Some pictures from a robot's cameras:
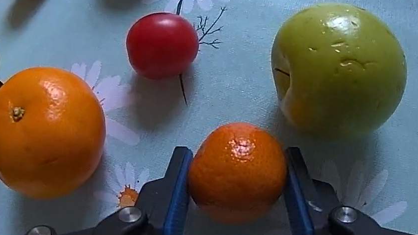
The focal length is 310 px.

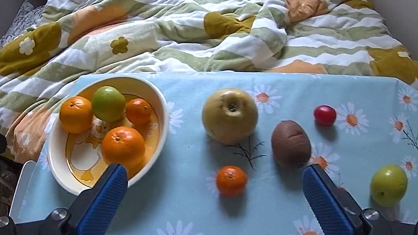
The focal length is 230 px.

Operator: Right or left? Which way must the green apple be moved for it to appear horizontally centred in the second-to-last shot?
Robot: left
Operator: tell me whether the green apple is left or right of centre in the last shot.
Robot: left
